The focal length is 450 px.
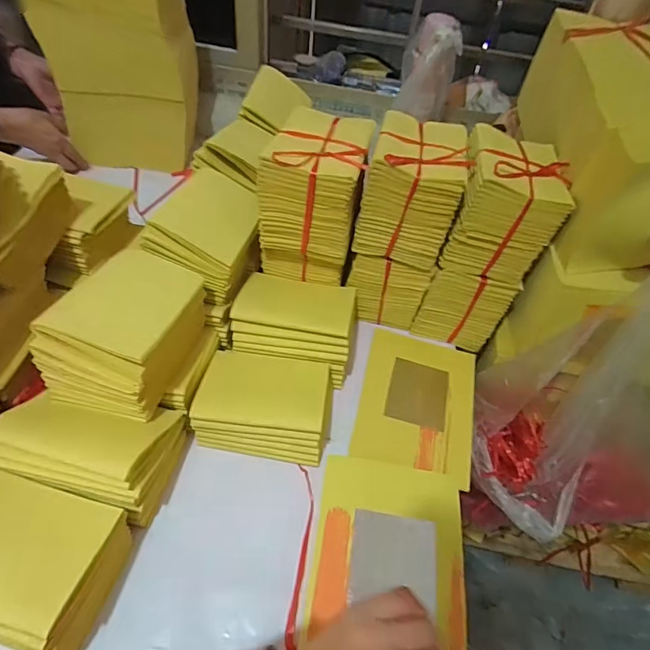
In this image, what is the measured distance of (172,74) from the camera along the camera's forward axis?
81.3 centimetres

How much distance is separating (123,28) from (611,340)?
2.931ft

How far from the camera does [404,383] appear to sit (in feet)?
2.194

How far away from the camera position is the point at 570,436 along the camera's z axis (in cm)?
63.8

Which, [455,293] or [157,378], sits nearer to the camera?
[157,378]

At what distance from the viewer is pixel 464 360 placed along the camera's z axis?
70.8 cm

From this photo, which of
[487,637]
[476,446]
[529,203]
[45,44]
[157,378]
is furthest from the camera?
[487,637]

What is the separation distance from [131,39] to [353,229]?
533mm

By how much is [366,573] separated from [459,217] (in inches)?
17.14

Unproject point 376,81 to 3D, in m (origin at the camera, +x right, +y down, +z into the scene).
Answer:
(0.132, -0.623, 1.141)

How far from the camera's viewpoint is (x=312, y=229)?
597mm

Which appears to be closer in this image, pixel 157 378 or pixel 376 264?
pixel 157 378

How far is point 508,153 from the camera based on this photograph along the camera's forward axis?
59.4 cm

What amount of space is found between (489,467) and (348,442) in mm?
192

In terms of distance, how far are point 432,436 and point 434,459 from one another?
0.033m

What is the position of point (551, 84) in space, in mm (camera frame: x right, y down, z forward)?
(359, -381, 707)

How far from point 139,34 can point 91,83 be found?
14.1 centimetres

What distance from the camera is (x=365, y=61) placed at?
4.115 feet

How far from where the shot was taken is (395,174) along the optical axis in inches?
21.10

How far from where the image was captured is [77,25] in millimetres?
731

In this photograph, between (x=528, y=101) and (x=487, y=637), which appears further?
(x=487, y=637)

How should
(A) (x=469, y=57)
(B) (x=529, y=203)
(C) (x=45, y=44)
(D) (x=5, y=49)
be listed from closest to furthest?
(B) (x=529, y=203) → (C) (x=45, y=44) → (D) (x=5, y=49) → (A) (x=469, y=57)

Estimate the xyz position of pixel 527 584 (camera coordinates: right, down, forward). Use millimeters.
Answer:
(593, 761, 1307)
